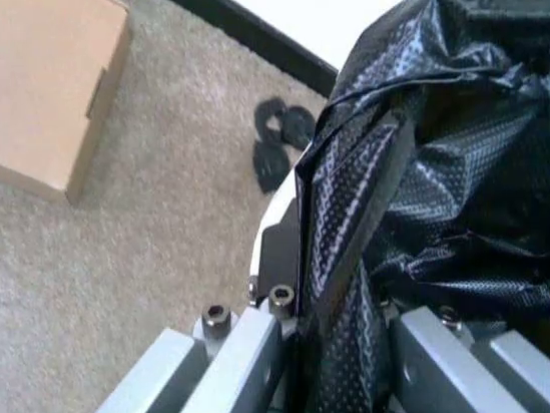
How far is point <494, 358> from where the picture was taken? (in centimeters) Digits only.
7.3
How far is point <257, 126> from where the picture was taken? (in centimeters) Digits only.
51.7
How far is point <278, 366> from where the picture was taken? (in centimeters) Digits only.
8.7
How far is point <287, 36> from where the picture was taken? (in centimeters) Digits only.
49.6
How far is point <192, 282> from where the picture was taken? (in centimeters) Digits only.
43.1
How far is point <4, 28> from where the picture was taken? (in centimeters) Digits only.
34.4
